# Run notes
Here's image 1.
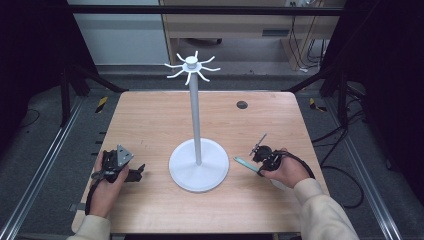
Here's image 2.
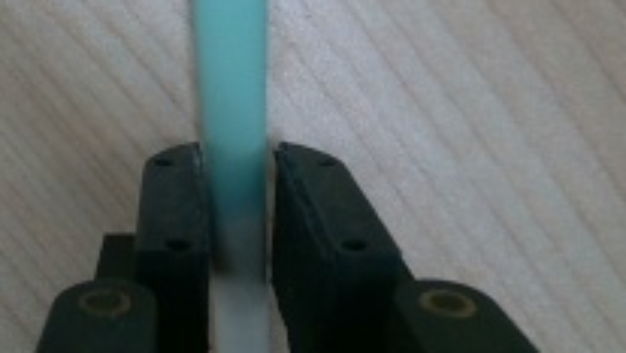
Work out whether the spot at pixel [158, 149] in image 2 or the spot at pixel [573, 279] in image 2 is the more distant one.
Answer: the spot at pixel [573, 279] in image 2
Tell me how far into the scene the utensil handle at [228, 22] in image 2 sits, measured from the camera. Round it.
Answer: 4 inches
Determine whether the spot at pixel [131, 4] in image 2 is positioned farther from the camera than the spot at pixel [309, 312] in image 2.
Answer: yes
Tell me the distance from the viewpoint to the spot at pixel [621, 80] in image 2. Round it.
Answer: 5 inches
